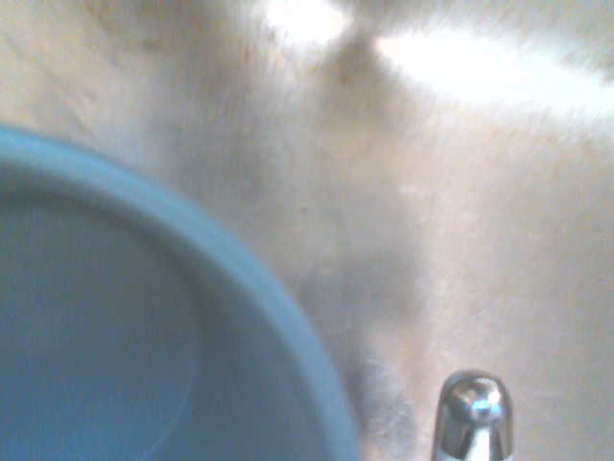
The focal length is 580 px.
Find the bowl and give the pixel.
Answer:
(192, 336)

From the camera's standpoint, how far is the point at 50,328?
127 millimetres

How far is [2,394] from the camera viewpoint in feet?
0.411
